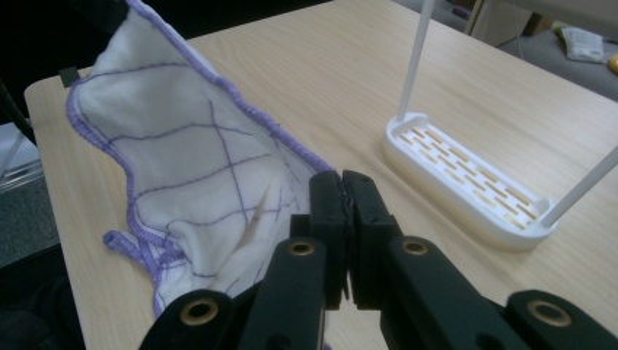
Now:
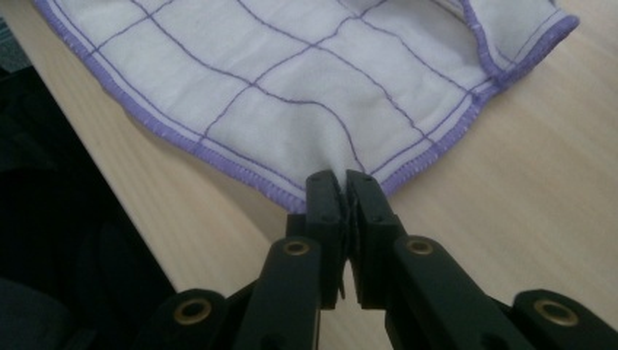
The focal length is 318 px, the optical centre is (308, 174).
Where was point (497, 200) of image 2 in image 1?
out of view
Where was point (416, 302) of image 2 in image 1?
on the gripper
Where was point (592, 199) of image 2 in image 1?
out of view
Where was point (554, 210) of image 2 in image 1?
out of view
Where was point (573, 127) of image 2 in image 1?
out of view
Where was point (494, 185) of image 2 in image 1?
out of view
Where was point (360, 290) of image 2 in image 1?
on the gripper
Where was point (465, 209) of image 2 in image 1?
out of view
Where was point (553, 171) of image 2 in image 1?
out of view
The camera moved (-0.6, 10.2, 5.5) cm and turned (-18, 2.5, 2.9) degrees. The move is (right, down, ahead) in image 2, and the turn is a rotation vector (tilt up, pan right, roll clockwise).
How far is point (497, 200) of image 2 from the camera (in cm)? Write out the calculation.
Same point in image 1: out of view, so can't triangulate
Estimated depth: about 15.0 cm
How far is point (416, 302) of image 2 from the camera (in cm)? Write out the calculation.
Same point in image 1: it moves with the camera, so can't triangulate
Estimated depth: about 5.7 cm
